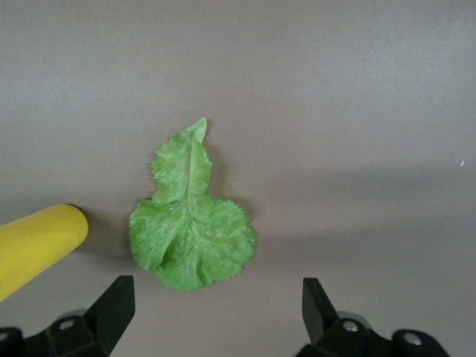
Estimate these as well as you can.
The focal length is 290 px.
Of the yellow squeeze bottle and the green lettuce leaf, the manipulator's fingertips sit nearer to the green lettuce leaf.
